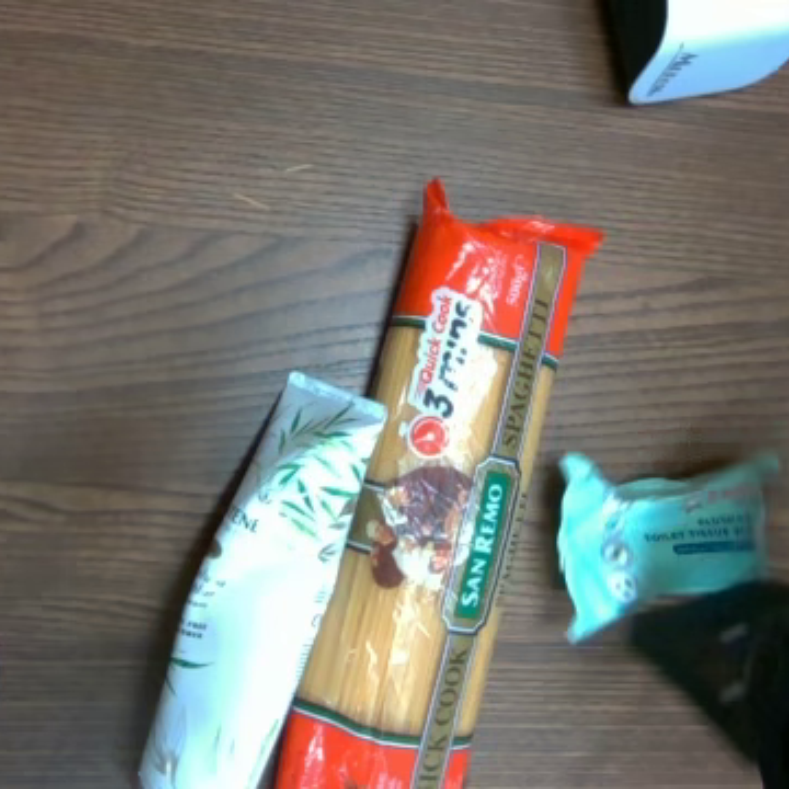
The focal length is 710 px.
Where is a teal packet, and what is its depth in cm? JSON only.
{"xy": [660, 535], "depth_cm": 32.7}
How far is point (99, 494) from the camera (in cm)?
32.8
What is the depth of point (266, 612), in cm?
29.6
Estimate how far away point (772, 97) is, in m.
0.393
